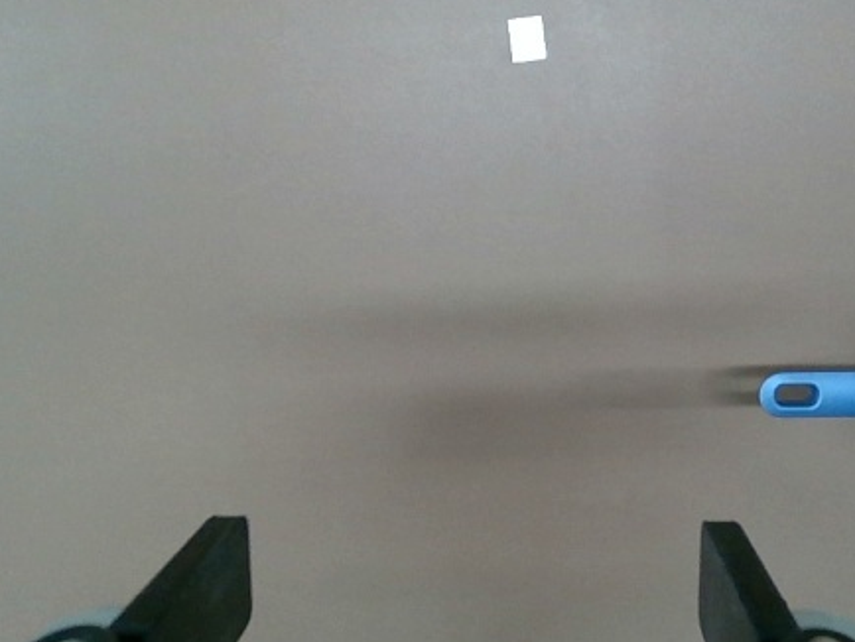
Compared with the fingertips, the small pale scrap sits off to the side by 10 mm right.
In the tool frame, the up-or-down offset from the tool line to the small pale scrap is 181 mm up.
